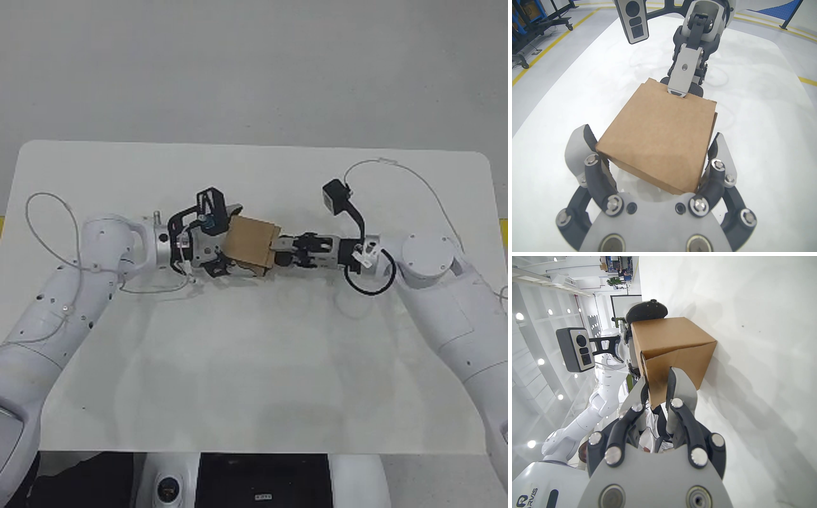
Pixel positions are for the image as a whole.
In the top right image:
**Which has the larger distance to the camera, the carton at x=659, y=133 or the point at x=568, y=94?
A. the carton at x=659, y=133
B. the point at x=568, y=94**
B.

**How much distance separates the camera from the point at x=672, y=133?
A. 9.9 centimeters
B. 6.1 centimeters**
A.

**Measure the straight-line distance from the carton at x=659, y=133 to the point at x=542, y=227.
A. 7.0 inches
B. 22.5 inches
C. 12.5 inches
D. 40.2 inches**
A.

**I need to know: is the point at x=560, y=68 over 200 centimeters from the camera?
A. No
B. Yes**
A.

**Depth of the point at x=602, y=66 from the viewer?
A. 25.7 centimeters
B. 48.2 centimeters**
A.

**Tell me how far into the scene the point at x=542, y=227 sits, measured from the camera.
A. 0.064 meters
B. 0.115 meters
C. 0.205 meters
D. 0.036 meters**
B.

